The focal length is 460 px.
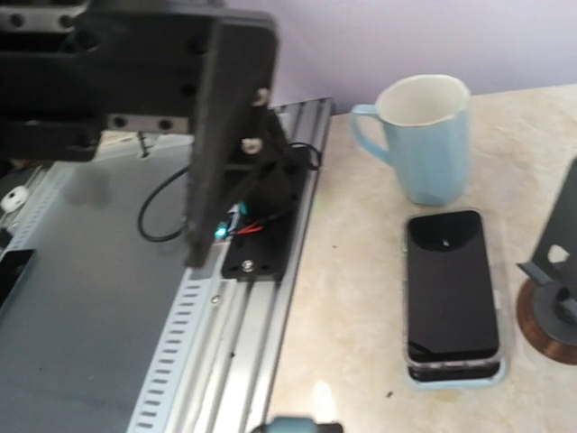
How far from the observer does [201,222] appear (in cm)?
11.4

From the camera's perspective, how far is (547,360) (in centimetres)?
30.9

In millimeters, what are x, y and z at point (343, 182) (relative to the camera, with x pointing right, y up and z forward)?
(68, 39, 519)

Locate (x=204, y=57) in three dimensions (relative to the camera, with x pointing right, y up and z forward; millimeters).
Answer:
(-28, 55, 153)

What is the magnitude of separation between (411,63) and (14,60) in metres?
0.54

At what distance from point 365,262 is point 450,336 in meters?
0.12

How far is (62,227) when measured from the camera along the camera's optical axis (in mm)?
654

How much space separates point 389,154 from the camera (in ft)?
1.41

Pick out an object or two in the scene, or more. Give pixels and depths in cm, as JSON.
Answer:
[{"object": "pale blue mug", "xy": [420, 134], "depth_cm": 37.5}]

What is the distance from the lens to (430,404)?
1.049 ft

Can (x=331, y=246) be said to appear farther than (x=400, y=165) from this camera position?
Yes

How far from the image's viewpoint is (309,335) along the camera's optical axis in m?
0.40

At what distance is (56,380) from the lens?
1.478 feet

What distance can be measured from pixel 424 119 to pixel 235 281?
0.25 meters

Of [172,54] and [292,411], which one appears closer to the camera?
[172,54]

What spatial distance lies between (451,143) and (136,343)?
361 millimetres

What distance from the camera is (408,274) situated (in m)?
0.38

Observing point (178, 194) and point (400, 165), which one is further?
point (178, 194)
